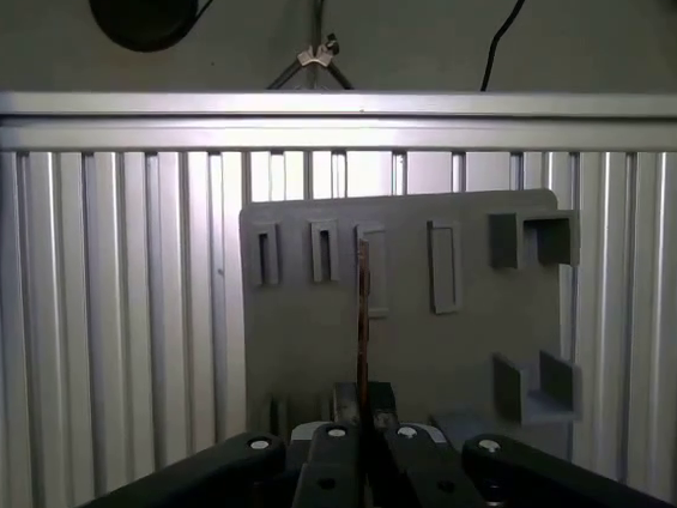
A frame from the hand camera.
What's the distance to the grey holder plate @ (454, 356) from the camera position? I need it in meters. Roughly is fine. Return JSON.
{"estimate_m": 0.31}
Depth estimate for the spot at pixel (384, 228), please. I need it in meters. Roughly is fine. Return JSON.
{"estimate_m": 0.29}
Not the pixel distance, the real one: how far is the grey holder plate @ (454, 356) from the spot at pixel (587, 199)? I need it in meters. Roughly is fine. Return JSON.
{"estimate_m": 0.14}
